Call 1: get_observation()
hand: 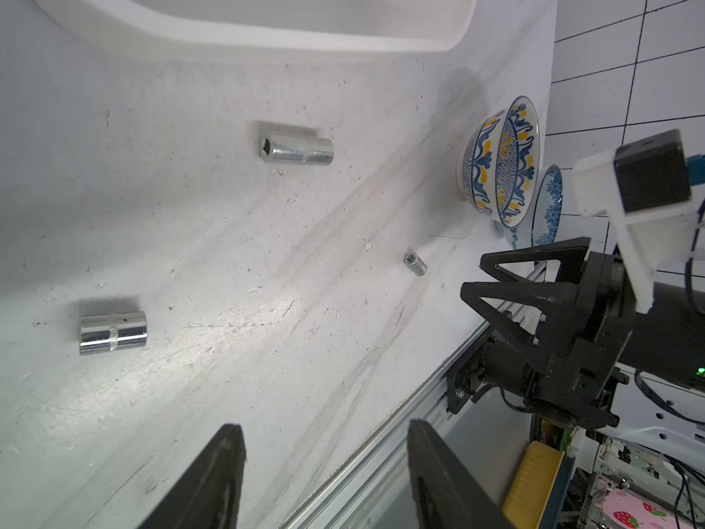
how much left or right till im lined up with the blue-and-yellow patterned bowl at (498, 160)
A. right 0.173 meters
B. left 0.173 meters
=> A
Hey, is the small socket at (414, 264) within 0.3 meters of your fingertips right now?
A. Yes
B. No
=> A
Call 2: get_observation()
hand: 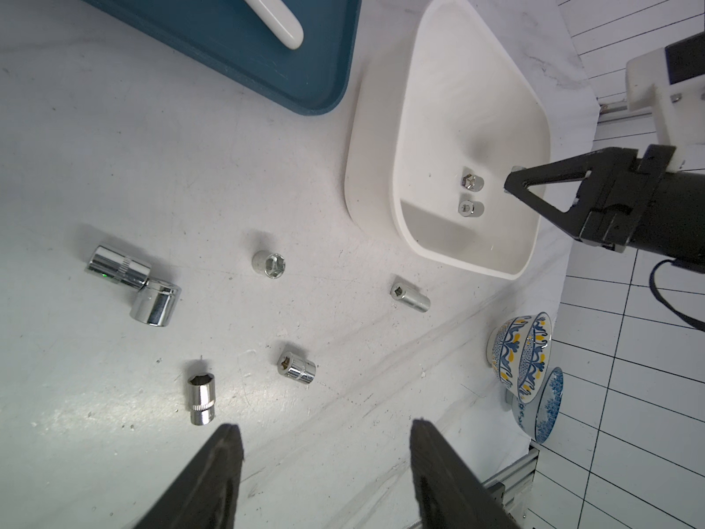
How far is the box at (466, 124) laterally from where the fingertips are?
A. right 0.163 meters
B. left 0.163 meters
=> A
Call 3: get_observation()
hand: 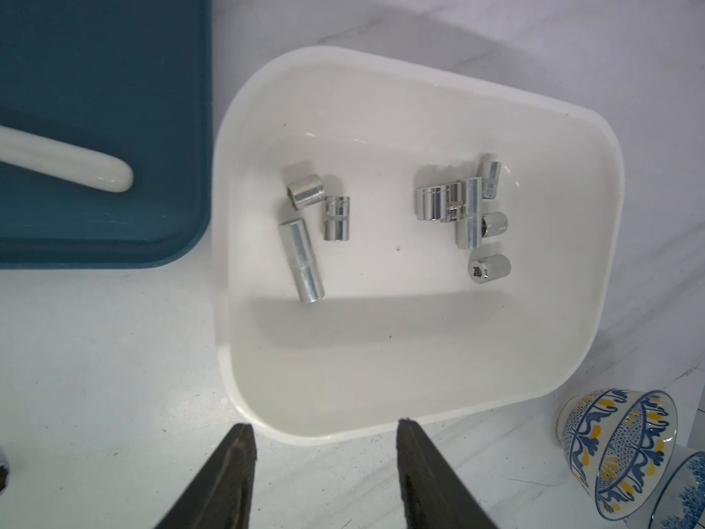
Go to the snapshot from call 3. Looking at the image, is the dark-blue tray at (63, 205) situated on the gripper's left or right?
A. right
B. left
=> B
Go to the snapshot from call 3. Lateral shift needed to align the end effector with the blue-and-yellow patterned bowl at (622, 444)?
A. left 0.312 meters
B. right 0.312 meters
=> B
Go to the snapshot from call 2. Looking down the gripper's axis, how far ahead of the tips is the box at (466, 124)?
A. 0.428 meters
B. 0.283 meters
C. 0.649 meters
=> B
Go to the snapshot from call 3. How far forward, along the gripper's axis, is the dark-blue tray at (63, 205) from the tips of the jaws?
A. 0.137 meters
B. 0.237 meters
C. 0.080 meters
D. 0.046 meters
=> C
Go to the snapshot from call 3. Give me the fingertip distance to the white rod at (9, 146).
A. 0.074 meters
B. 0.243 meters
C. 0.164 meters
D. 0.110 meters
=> C
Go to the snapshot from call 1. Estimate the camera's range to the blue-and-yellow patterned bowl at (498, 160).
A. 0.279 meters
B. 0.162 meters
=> A
